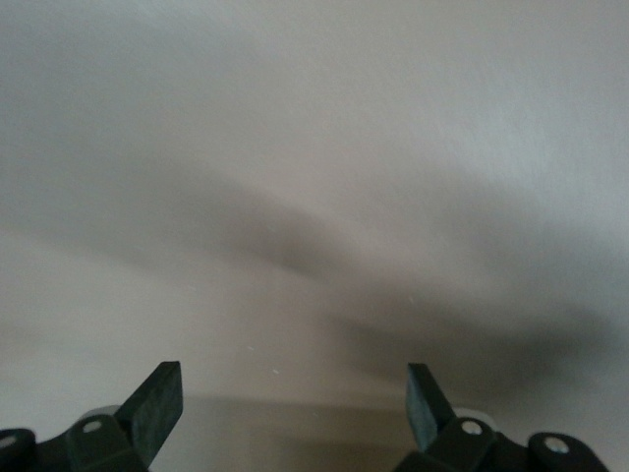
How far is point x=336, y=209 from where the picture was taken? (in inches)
Around 9.2in.
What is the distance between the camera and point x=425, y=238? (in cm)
Around 23.6cm.
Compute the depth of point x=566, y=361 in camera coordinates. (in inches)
Point x=566, y=361 sits about 10.3in away.
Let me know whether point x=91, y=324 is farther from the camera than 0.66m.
No.
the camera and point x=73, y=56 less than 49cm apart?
Yes.
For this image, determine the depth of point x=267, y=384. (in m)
It's about 0.280m away.
